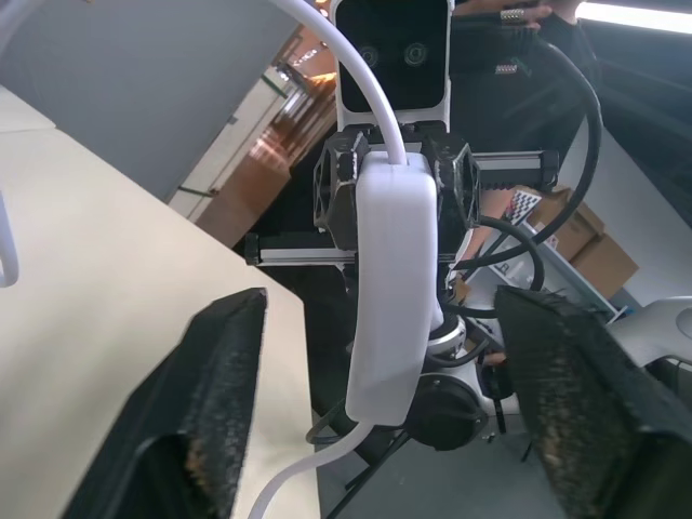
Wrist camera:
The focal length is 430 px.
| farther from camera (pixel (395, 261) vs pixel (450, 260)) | pixel (450, 260) |
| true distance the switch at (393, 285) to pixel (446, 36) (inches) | 4.4 |
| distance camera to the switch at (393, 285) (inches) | 3.5 |
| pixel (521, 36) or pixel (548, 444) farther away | pixel (521, 36) |
